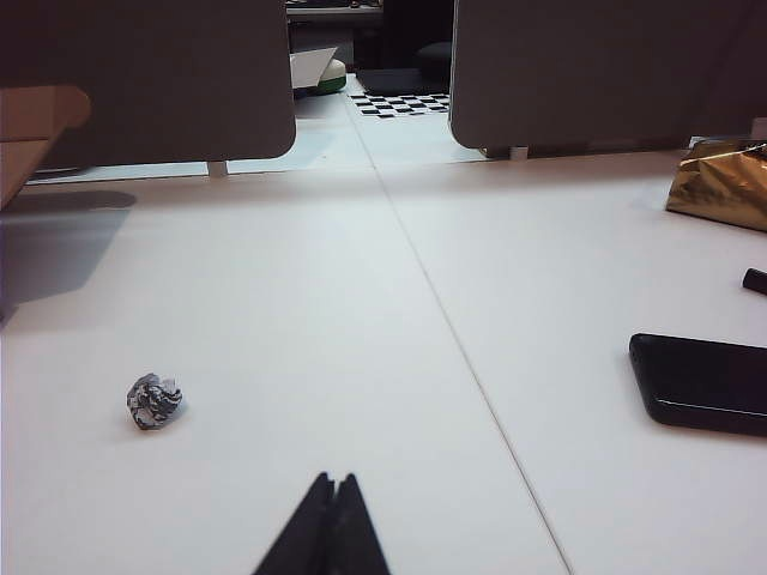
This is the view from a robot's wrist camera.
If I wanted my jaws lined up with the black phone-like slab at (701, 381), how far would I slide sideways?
19.3 cm right
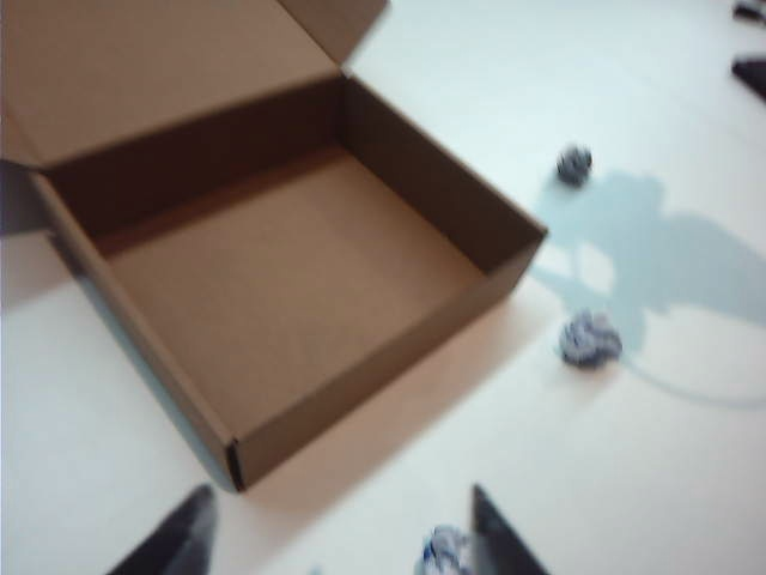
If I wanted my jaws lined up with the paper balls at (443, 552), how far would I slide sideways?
3.1 cm right
